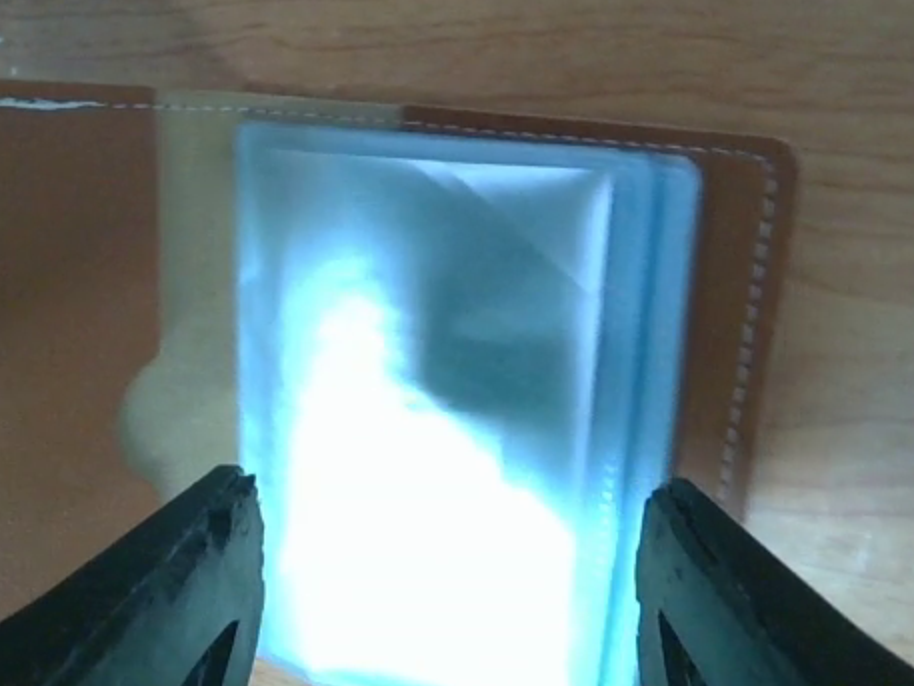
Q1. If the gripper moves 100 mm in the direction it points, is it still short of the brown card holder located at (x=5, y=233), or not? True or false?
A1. false

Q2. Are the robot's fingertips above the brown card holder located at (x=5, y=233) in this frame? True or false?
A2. False.

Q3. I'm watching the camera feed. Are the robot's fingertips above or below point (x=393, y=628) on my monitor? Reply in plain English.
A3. The robot's fingertips appear above point (x=393, y=628) in the photo.

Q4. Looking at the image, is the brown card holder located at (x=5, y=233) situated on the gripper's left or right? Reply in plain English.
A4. The lateral correction needed for the brown card holder located at (x=5, y=233) is to the left.

